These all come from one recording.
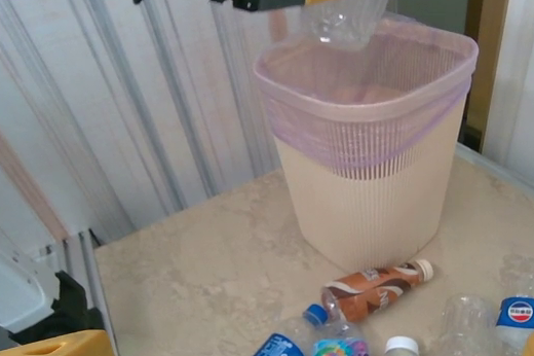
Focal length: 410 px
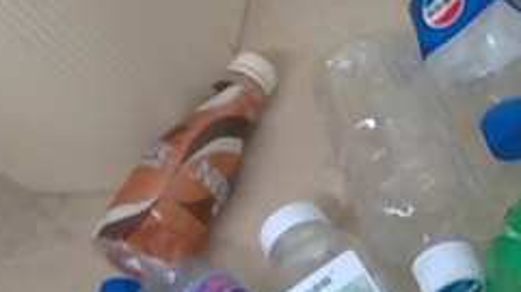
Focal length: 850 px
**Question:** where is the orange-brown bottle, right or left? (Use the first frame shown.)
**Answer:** right

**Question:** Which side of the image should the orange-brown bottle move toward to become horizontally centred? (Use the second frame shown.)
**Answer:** right

